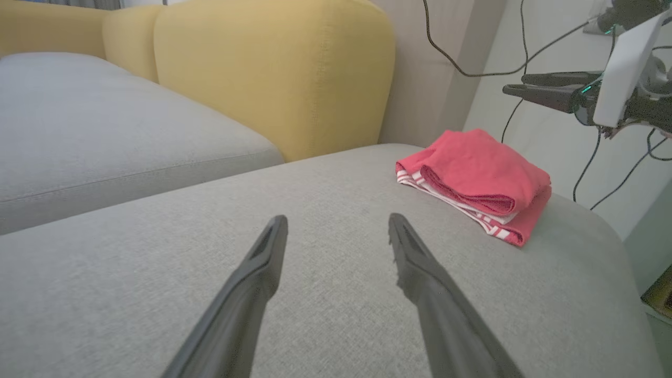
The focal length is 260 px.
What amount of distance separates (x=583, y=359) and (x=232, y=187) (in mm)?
359

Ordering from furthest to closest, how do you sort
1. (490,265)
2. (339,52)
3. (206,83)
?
(206,83), (339,52), (490,265)

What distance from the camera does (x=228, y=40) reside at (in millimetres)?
723

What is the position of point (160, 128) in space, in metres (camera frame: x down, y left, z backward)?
(-0.143, 0.347, -0.500)

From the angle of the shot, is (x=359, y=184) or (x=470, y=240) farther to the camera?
(x=359, y=184)

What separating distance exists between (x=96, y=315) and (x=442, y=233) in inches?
11.13

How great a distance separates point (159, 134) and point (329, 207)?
0.403 metres

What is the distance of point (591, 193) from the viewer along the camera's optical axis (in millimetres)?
711

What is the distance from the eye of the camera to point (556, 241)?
308 millimetres

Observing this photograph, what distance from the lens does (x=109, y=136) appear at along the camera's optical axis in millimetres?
432

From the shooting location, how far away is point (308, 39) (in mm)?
538

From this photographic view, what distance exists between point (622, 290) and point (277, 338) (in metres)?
0.361

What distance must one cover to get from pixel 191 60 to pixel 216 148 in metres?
0.632

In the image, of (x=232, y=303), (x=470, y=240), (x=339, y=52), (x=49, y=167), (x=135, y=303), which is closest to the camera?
(x=232, y=303)

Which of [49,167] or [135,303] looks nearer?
[135,303]

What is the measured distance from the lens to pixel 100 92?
671 millimetres

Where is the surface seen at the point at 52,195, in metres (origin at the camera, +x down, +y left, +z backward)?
(-0.007, 0.381, -0.326)

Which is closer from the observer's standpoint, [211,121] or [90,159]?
[90,159]

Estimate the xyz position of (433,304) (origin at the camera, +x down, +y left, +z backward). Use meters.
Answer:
(0.028, -0.026, -0.068)

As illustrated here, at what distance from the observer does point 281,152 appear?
2.188ft

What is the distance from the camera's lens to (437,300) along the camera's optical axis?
67 millimetres

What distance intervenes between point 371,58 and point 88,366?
2.260ft

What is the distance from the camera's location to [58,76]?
822 mm
